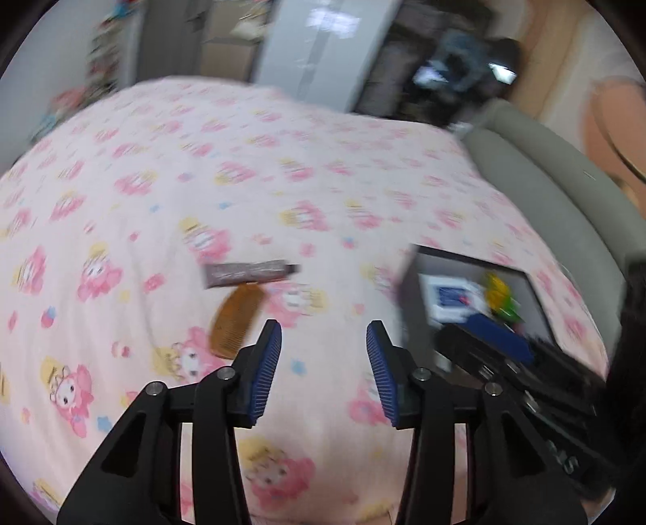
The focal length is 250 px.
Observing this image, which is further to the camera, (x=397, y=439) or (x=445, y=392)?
(x=397, y=439)

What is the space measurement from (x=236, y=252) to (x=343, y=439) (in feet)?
1.021

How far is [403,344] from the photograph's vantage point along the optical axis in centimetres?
35.6

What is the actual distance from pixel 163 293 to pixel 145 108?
2.673 ft

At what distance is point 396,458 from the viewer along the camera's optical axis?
0.243m

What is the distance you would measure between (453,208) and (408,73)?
1.531m

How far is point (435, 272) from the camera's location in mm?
428

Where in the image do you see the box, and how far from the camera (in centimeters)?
(475, 263), 41.4 centimeters

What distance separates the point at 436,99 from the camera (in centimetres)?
155.6

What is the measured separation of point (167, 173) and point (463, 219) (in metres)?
0.780

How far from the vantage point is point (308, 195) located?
53.3cm

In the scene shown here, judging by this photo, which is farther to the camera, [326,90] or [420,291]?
[326,90]

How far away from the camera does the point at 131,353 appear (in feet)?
0.692

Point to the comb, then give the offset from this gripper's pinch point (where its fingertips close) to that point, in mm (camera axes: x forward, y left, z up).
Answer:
(236, 321), offset (171, 108, -40)

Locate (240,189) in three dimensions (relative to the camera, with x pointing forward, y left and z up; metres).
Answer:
(0.474, 0.166, 0.152)

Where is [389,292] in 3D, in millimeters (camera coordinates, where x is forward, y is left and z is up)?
(443, -126, -53)

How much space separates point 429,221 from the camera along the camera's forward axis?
2.080ft

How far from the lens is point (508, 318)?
0.373m
